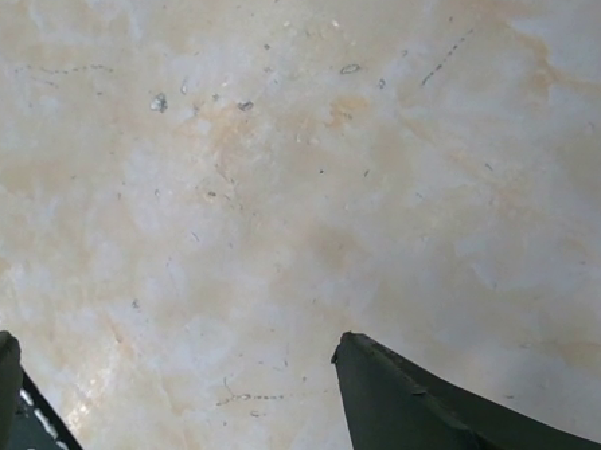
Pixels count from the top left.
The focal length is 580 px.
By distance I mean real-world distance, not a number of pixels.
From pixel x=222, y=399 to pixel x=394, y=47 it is 0.151 m.
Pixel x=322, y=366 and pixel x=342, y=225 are 0.054 m apart.
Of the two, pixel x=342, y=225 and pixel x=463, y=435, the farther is pixel x=342, y=225.
